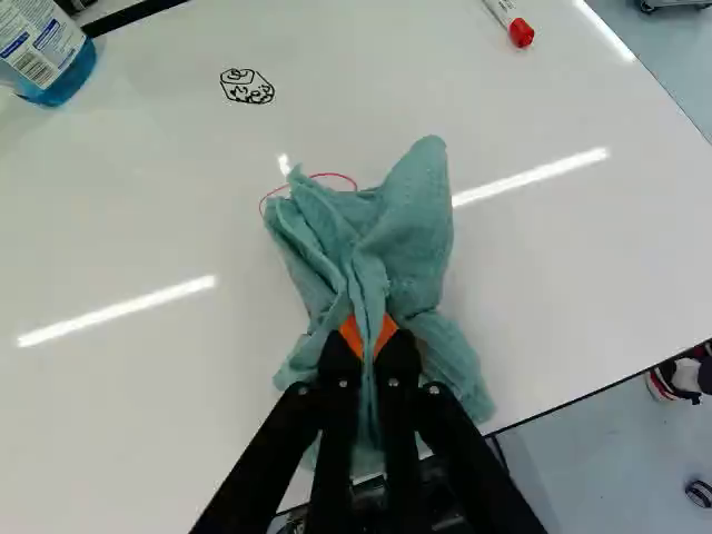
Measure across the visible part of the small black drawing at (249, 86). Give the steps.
Actual size ≈ 6.1 cm
Endpoints: (221, 86), (273, 86)
Size in pixels = 273 - 221 = 52 px
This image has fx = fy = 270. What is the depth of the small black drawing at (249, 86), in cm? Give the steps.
Depth = focal length · actual size / size in pixels = 270 · 6.1 / 52 = 31.7 cm
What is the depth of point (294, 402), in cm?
11.7
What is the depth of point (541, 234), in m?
0.230
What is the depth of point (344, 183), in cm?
25.7
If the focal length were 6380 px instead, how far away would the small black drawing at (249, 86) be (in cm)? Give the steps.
Depth = focal length · actual size / size in pixels = 6380 · 6.1 / 52 = 748.4 cm
